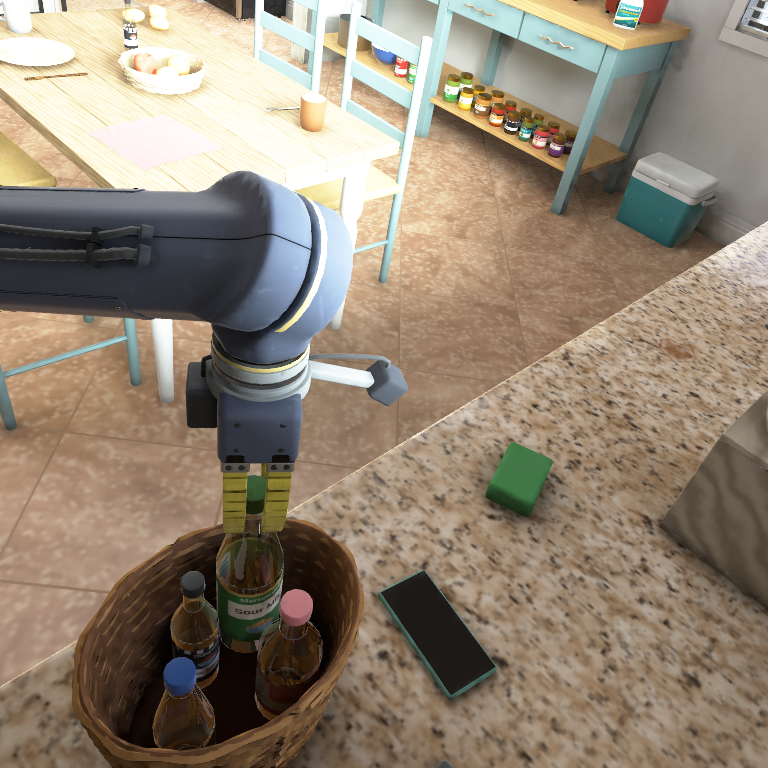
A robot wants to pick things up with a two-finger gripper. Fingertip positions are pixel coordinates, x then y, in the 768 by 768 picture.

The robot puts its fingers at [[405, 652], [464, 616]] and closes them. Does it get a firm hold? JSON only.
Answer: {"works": true}

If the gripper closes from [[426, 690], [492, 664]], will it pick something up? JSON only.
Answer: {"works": false, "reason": "off_balance"}

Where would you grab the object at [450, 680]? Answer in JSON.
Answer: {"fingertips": [[403, 651], [465, 615]]}

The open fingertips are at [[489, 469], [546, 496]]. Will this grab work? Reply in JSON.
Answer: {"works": true}

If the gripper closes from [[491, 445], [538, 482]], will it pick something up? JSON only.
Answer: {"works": false, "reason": "finger_hits_object"}

